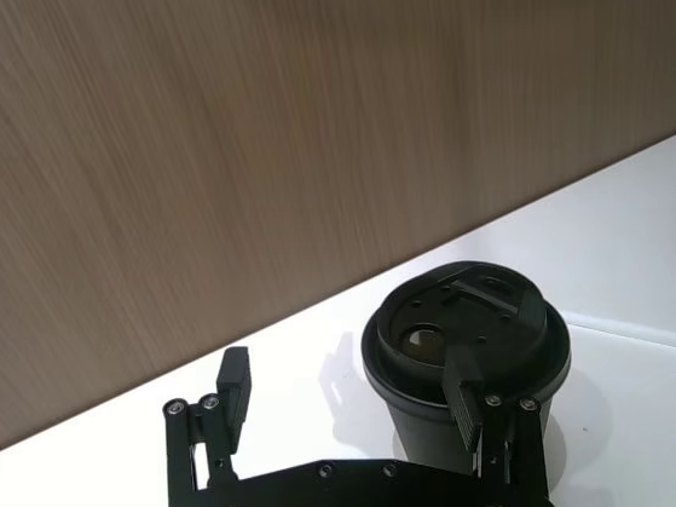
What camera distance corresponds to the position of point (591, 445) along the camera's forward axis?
0.253 metres

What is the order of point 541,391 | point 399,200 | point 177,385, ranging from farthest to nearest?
point 399,200, point 177,385, point 541,391

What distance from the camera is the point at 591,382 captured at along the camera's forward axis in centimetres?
28.9

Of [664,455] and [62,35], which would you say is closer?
[664,455]

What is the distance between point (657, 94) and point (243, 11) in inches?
19.03

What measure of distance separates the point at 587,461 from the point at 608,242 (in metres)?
0.236

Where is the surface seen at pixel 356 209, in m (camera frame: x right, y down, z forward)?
(0.016, -0.038, 0.414)

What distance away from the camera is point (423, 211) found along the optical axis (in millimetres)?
449

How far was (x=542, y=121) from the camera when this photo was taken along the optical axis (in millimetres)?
476

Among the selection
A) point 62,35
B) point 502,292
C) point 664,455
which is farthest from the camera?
point 62,35

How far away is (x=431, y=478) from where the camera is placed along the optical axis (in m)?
0.114

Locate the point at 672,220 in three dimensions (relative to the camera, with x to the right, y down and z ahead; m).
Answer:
(0.302, -0.029, 0.430)

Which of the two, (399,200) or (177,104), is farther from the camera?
(399,200)

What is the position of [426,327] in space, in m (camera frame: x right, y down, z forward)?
(0.037, 0.031, 0.201)

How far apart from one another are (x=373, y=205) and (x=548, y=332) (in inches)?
9.80

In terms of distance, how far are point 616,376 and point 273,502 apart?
0.851ft

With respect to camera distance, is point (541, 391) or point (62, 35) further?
point (62, 35)

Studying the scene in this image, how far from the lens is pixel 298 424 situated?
12.24 inches

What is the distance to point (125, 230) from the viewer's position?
1.086 feet

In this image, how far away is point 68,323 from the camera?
0.336 meters

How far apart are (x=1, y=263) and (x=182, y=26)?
7.56 inches

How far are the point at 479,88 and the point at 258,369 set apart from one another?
307mm

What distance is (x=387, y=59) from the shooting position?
37.5 cm
